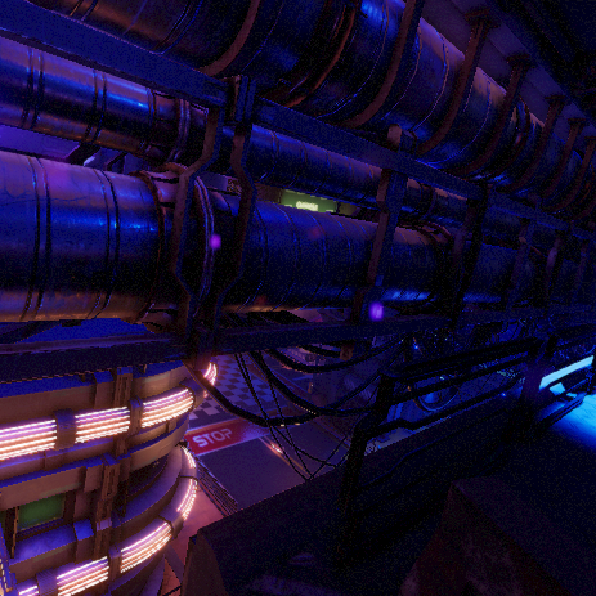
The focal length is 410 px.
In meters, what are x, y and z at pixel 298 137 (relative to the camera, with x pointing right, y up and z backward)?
(-0.01, 1.57, -3.91)

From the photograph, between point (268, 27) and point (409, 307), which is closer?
point (268, 27)

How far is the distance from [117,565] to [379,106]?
45.7 feet

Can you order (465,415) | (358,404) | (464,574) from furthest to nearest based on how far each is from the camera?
(358,404) → (465,415) → (464,574)

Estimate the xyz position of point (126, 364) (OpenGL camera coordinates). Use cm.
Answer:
(-138, -53, -331)

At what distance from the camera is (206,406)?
31437 millimetres

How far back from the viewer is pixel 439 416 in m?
2.97

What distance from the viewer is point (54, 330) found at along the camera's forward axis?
684 cm

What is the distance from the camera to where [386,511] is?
10.3 ft

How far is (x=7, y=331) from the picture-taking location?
3675 mm

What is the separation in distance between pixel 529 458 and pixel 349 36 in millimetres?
4674

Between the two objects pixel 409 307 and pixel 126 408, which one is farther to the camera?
pixel 126 408

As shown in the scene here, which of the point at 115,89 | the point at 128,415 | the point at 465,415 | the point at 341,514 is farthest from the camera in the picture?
the point at 128,415

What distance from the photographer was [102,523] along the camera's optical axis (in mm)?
11947

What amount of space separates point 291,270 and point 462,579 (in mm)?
3211

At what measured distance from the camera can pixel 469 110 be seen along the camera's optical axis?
240 inches

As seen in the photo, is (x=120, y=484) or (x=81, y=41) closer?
(x=81, y=41)

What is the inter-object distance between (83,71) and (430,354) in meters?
8.23

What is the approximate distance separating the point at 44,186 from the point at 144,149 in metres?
1.26

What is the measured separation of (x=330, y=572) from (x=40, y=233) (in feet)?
9.55

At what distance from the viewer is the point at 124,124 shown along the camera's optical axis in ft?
12.1

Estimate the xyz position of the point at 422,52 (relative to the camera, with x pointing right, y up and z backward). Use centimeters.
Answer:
(155, 307, -499)

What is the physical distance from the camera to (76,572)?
1165 centimetres
